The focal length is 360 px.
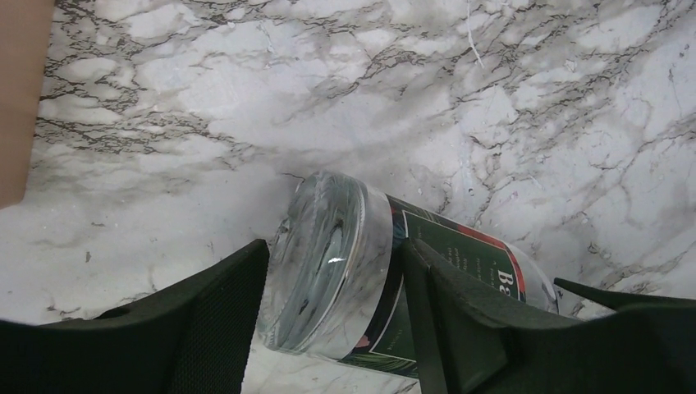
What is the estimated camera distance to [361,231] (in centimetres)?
14.5

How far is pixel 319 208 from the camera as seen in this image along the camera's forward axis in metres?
0.157

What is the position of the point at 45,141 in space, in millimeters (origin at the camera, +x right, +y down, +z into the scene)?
(-156, -30, 179)

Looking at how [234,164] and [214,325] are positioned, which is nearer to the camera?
[214,325]

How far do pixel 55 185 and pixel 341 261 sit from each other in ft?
0.527

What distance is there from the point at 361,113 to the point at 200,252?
12.8 cm

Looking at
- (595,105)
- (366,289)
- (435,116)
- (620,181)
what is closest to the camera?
(366,289)

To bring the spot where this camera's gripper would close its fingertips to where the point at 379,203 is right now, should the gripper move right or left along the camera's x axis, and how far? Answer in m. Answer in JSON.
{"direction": "right", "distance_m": 0.020}

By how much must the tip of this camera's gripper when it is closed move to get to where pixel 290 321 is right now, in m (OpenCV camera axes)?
(-0.017, 0.030, -0.004)

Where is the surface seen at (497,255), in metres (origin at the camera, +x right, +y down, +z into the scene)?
(0.074, 0.027, 0.179)

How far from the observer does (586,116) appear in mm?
265

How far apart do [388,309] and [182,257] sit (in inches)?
5.18

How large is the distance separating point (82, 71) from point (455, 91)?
0.694ft

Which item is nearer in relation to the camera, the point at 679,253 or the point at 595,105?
the point at 595,105

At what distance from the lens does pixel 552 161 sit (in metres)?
0.266

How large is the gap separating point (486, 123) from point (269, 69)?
147mm

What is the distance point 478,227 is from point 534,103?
0.317ft

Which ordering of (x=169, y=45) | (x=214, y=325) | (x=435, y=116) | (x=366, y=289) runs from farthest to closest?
(x=435, y=116) → (x=169, y=45) → (x=366, y=289) → (x=214, y=325)

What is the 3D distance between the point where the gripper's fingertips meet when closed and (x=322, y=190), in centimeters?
2.8

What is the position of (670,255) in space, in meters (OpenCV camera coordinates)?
(0.296, 0.050, 0.325)

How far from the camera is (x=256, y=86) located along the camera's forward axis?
200 millimetres

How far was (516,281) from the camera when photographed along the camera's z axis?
6.97 inches

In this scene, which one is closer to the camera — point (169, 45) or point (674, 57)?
point (169, 45)

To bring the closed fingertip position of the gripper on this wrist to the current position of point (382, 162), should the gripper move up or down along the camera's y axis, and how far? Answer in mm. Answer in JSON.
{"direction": "up", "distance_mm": 44}

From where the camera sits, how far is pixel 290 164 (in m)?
0.215

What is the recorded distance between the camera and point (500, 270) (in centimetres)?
17.4

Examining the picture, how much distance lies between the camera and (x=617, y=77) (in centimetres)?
26.5
